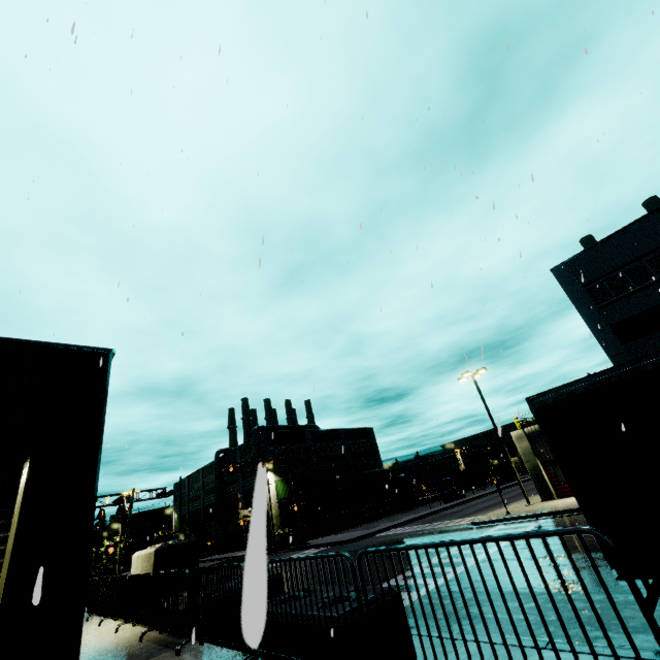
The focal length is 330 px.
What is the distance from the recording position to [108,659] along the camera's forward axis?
212 inches

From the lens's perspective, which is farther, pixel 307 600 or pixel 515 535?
pixel 307 600

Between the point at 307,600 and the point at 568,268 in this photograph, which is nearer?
the point at 307,600

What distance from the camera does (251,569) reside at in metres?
0.42

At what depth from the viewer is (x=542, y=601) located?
800cm

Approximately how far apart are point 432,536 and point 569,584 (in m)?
14.7

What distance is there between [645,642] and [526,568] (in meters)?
5.93

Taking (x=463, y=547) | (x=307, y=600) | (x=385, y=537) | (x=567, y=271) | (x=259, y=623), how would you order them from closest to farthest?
(x=259, y=623), (x=307, y=600), (x=463, y=547), (x=567, y=271), (x=385, y=537)

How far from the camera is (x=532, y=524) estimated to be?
17.7 m

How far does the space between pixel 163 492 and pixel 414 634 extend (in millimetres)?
37944

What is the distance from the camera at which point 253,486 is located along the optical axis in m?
50.3

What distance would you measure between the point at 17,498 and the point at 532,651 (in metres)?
8.64

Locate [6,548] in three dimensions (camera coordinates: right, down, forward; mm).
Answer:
(-4638, 3129, 4734)

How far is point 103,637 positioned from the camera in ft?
23.0

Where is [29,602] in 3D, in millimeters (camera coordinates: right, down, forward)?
(-4089, 3710, 4488)

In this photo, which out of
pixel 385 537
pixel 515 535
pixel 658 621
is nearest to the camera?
pixel 515 535

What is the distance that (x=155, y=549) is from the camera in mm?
7430

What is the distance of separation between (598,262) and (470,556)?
2132 cm

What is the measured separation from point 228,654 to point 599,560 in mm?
11225

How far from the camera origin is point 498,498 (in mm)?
36812

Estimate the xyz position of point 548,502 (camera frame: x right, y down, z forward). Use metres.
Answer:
(14.70, 11.64, 22.23)

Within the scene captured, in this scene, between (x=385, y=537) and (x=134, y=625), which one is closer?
(x=134, y=625)

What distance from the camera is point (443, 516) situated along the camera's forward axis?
32.4 m
